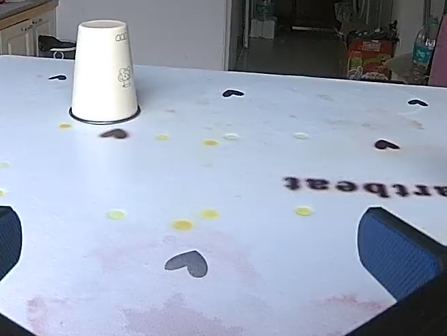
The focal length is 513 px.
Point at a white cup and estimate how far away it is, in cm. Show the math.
Position in the image: (103, 72)
Edge pixels: (73, 72), (133, 72)
Size in pixels = 133 - 73 = 60 px
Real size ~ 6.6 cm
Depth = focal length * real size / size in pixels = 513 * 6.6 / 60 = 56.4 cm
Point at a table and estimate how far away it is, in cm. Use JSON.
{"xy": [259, 127], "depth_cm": 55.1}
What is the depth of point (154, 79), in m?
0.708
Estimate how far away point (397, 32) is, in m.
2.849
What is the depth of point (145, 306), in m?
0.280
